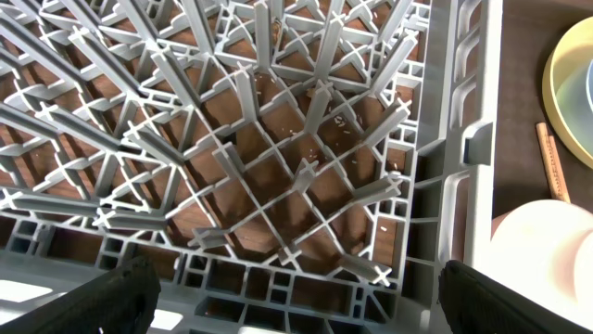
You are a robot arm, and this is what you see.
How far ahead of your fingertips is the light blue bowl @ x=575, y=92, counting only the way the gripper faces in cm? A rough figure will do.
21
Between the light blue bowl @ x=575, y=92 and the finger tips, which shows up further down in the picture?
the finger tips
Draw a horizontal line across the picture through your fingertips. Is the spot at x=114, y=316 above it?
no
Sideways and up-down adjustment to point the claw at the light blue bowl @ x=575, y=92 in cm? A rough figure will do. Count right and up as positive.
+26, +1
